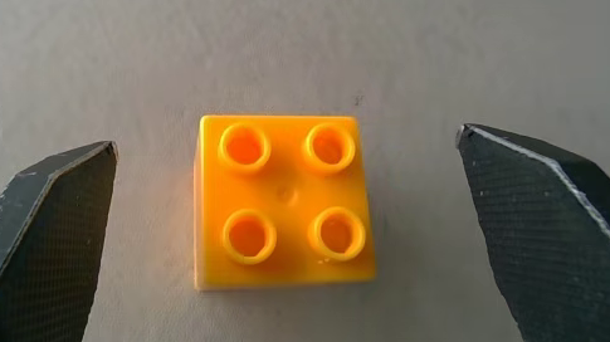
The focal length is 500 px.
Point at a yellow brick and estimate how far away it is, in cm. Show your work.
Position in the image: (282, 200)
Opposite edges: (285, 116), (285, 286)
Size in pixels = 286 − 116 = 170 px
Actual size ≈ 3.3 cm
Depth = focal length × actual size / size in pixels = 500 × 3.3 / 170 = 9.7 cm
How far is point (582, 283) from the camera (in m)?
0.065
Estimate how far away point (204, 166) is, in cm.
9.6
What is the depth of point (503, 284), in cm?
8.7
